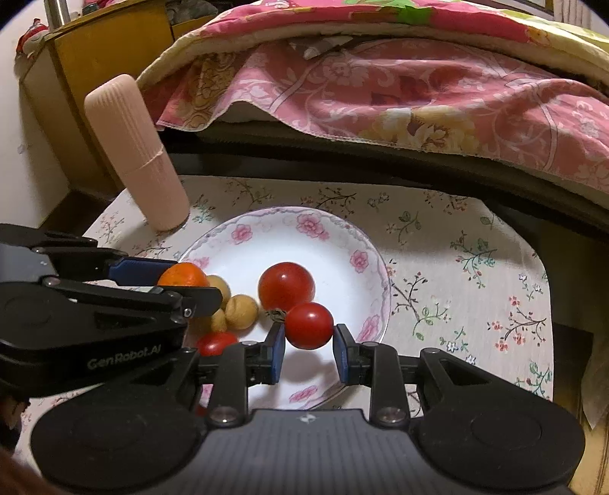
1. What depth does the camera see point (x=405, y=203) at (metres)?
0.247
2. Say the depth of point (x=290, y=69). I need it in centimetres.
21.6
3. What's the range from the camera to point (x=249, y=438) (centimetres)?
5.0
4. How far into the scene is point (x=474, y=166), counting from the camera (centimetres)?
21.1
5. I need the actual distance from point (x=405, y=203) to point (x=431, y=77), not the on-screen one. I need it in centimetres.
11.9
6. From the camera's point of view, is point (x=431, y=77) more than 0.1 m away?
yes
